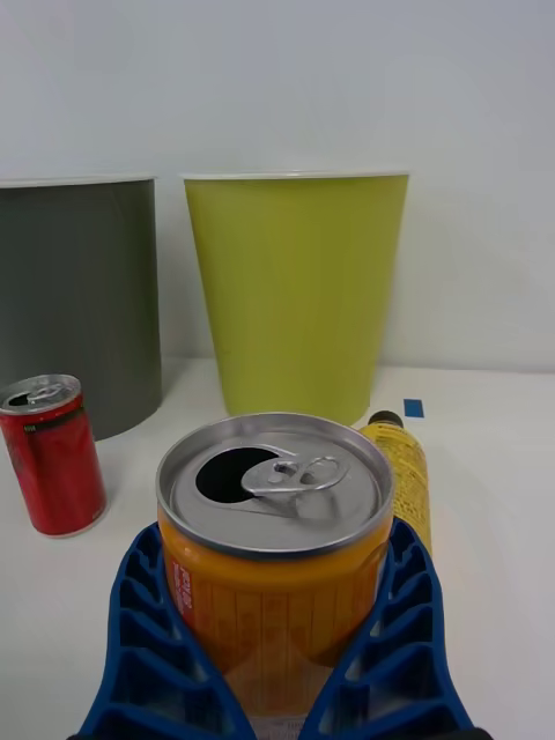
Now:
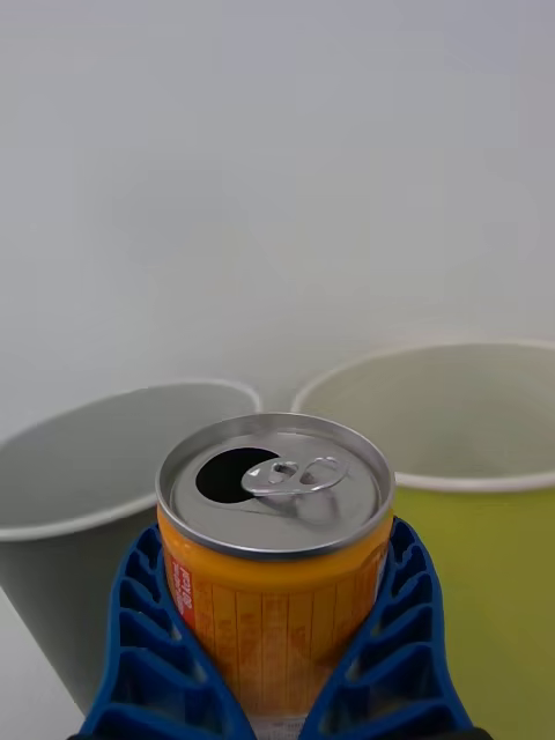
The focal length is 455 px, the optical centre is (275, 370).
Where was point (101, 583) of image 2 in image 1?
[27, 244]
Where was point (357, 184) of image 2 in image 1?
[247, 22]
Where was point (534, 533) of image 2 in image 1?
[313, 219]
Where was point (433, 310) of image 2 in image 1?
[294, 138]
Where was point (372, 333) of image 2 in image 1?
[250, 153]
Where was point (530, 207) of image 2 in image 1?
[364, 61]
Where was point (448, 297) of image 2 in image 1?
[305, 128]
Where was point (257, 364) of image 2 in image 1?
[158, 173]
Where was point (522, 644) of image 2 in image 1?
[308, 317]
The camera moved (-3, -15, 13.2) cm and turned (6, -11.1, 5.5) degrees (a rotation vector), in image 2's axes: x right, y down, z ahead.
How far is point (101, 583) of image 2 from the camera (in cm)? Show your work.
Match in image 1: (27, 244)
Lens distortion: small
Corrected for the turn = (27, 244) rotated by (-6, 11.1, -5.5) degrees = (128, 320)
Disparity in y = 320 - 583 = -263 px
Pixels from centre = 320 - 370 = -50 px
Depth = (focal length * move down - pixels from centre * move ahead) / disparity = (455 * (-15) - (-50) * 13.2) / (-263) = (-6825 - (-660)) / (-263) = -6165 / (-263) = 23.4 cm
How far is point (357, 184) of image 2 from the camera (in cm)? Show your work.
Match in image 1: (247, 22)
Lens distortion: too large to triangulate
Estimated depth ≈ 32.9 cm
